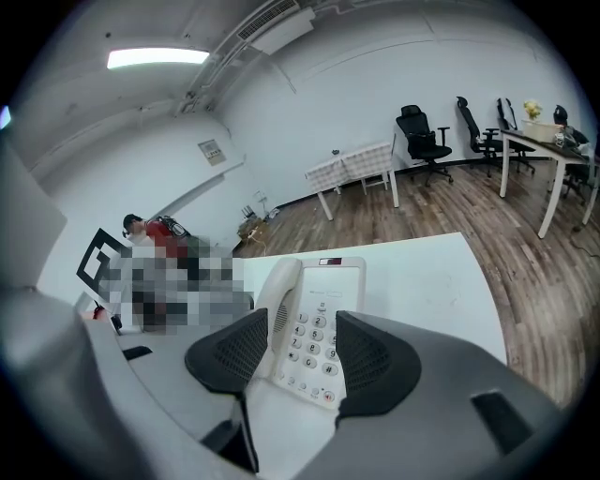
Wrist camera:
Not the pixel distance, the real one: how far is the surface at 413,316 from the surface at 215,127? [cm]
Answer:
Just about 385.2 centimeters.
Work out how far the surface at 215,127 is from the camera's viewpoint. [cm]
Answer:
The camera is 227.9 centimeters from the surface at 215,127.
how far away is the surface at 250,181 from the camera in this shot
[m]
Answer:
The surface at 250,181 sits about 3.065 meters away.
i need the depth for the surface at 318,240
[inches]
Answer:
Maybe 68.9 inches.
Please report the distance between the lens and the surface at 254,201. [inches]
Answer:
That's 123.6 inches.
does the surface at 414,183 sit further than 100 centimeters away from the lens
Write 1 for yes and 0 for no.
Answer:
1
